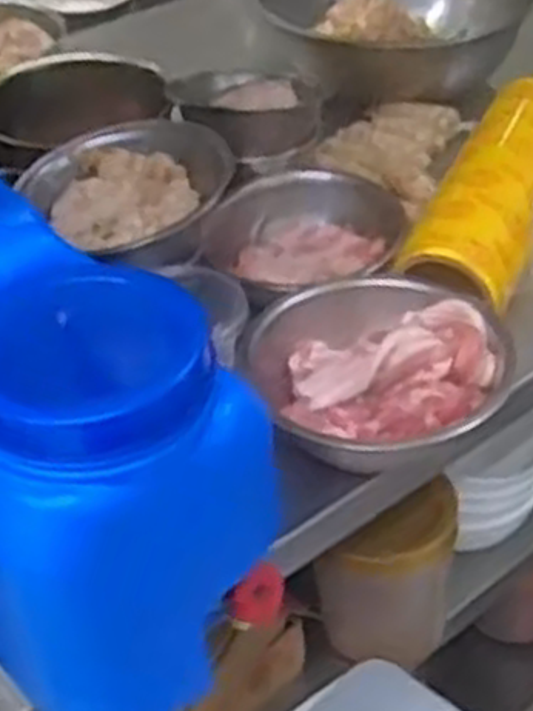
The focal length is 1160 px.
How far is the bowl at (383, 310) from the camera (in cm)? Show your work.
Opposite edges: (242, 364), (515, 364)
Physical size ≈ 20.5 cm
Size in pixels = 515 − 242 = 273 px
Distance from the camera = focal length × physical size / size in pixels = 1160 × 20.5 / 273 = 87.1 cm
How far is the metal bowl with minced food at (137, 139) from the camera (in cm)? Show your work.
Opposite edges: (16, 184), (230, 184)
Physical size ≈ 17.0 cm
Size in pixels = 230 − 16 = 214 px
Distance from the camera = focal length × physical size / size in pixels = 1160 × 17.0 / 214 = 92.1 cm
